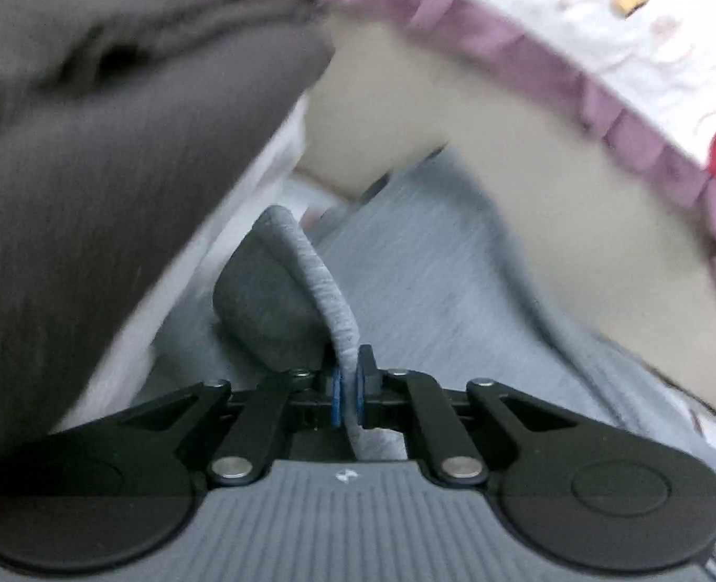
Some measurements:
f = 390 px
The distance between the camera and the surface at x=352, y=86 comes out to 11 inches.
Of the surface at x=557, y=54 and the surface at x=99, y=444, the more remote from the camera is the surface at x=557, y=54.
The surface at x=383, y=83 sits 11 inches from the camera.
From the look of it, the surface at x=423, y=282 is 11 inches from the camera.
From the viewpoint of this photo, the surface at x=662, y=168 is 10 inches away.
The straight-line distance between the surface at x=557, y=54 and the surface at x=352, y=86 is 7 inches.
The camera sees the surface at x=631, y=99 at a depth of 9 inches.
